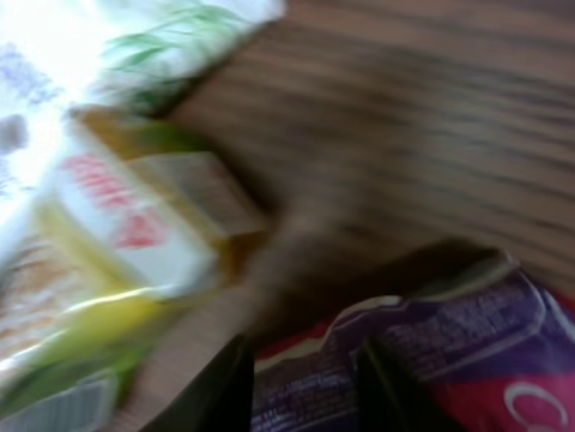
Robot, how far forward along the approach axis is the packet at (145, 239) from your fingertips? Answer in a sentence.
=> Moving straight along its axis, the tool tip reaches the level of the packet at (145, 239) after 10 millimeters.
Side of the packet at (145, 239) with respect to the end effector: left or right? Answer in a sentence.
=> With the gripper as reference, the packet at (145, 239) sits to the left.
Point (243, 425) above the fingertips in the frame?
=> No.
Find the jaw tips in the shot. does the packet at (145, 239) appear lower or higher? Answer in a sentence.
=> In the shot, the packet at (145, 239) appears higher than the jaw tips.
